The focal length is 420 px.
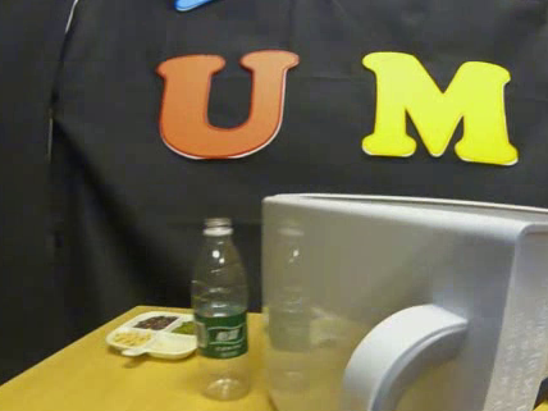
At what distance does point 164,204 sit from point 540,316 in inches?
31.92

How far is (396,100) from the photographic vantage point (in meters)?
0.849

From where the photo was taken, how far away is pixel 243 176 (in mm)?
853

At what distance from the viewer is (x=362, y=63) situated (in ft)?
2.843

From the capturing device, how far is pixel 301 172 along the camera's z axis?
85.0cm

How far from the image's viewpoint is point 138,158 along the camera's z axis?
0.853 m

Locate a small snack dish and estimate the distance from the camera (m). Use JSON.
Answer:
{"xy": [151, 336], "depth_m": 0.574}

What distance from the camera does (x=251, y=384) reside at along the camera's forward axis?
42.8 centimetres

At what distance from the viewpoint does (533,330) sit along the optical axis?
0.101 metres

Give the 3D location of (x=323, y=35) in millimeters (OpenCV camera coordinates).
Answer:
(97, -461, 883)

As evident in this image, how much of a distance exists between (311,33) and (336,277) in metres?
0.848

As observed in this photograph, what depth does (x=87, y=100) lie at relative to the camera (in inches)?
33.55

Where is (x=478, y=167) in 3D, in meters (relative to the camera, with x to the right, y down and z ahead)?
(0.430, -0.114, 0.806)

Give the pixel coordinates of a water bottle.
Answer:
[219, 310]

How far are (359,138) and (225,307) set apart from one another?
0.573 m

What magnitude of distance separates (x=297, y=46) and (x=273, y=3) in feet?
0.546

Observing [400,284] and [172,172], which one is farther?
[172,172]

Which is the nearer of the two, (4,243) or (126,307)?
(4,243)
